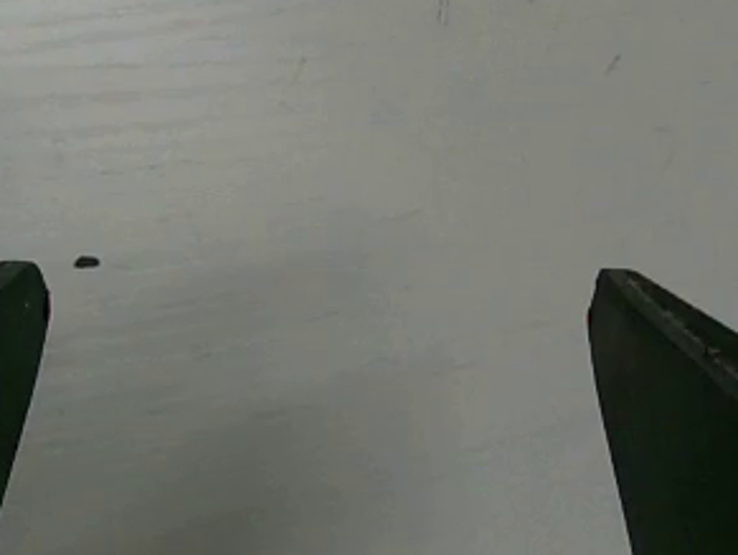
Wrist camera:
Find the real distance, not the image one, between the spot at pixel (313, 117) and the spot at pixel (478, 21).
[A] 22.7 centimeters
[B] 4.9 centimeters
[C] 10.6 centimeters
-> B
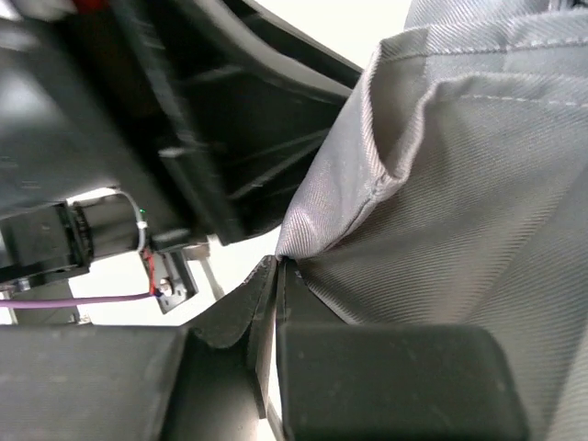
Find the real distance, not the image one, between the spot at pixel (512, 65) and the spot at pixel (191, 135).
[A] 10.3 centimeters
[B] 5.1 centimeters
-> A
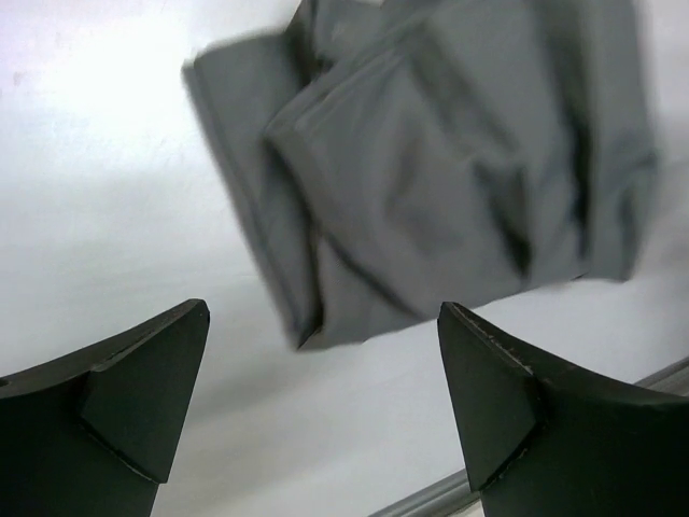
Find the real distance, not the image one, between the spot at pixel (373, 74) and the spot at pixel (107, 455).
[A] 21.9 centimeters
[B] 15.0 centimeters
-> A
